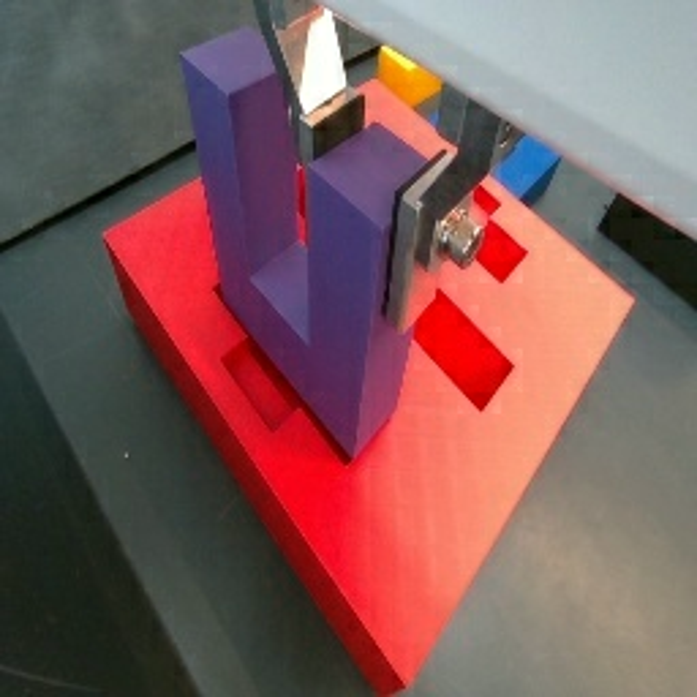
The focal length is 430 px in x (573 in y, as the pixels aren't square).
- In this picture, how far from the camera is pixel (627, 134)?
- 6.0 cm
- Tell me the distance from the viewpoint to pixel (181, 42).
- 34.7 cm
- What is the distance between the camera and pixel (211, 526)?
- 22.6 cm
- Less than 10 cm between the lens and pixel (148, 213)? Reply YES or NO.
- NO
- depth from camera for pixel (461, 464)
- 20.2 cm
